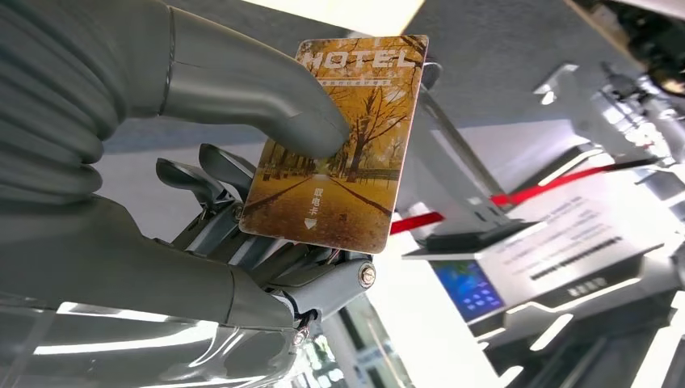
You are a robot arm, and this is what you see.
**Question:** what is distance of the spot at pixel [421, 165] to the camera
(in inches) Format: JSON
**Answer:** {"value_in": 53.2}

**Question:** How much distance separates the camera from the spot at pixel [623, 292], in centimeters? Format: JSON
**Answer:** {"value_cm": 625.7}

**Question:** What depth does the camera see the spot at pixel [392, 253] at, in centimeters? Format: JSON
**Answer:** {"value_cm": 365.0}

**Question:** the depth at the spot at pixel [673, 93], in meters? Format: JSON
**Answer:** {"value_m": 1.501}

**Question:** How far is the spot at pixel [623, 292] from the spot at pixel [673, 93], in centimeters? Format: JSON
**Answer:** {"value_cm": 631.4}

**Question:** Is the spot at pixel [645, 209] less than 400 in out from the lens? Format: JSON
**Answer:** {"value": true}

